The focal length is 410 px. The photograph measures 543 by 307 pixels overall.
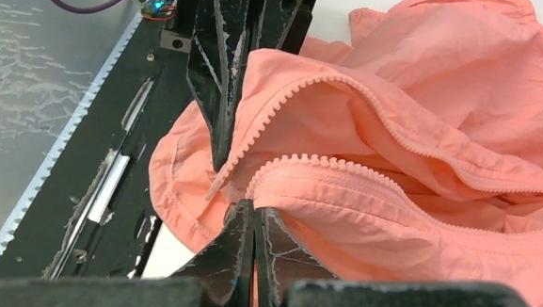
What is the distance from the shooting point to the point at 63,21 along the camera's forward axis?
49.8 centimetres

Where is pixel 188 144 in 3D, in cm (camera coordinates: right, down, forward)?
(-7.7, -0.8, 37.6)

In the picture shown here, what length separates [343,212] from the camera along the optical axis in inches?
5.77

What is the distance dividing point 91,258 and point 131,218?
0.147ft

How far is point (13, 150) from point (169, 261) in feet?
0.652

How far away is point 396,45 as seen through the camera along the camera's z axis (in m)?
0.296

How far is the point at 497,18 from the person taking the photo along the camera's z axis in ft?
0.973

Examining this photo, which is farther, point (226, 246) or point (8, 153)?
point (8, 153)

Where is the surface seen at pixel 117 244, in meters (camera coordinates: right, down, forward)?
(-0.128, 0.075, 0.332)

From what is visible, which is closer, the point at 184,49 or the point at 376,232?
the point at 376,232

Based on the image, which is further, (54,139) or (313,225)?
(54,139)

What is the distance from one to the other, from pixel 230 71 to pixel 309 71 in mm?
36

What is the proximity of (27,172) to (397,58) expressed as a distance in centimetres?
33.5

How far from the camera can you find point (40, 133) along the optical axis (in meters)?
0.395

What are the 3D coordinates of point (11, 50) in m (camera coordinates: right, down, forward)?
(-0.304, -0.121, 0.465)

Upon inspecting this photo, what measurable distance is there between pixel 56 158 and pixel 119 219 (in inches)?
3.75

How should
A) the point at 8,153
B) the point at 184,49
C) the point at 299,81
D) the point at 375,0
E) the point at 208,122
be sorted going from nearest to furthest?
the point at 299,81
the point at 208,122
the point at 184,49
the point at 8,153
the point at 375,0

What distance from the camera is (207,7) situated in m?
0.210

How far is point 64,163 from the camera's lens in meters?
0.374

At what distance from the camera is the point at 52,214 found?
0.344 metres

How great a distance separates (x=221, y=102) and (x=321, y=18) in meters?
0.352

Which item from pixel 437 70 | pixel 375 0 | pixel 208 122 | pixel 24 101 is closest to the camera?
pixel 208 122

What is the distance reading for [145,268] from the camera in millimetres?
321
